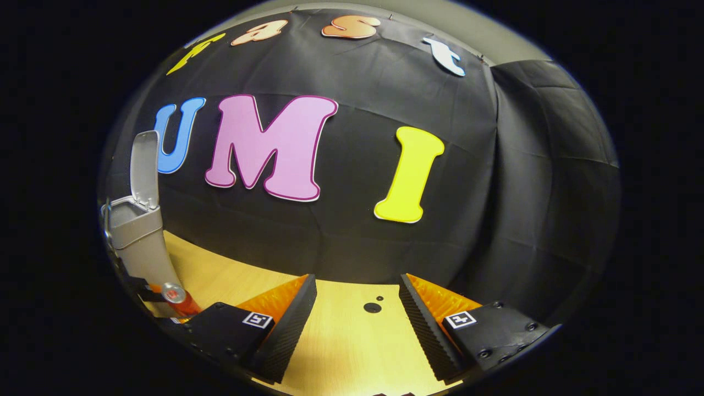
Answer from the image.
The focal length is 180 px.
Question: depth from camera for point (x=480, y=273)
a: 50 cm b: 86 cm
Answer: a

Question: Check if point (x=271, y=111) is closer to camera than point (x=439, y=191).
a: No b: Yes
Answer: b

Question: Point (x=222, y=197) closer than point (x=346, y=265)?
a: No b: Yes
Answer: b

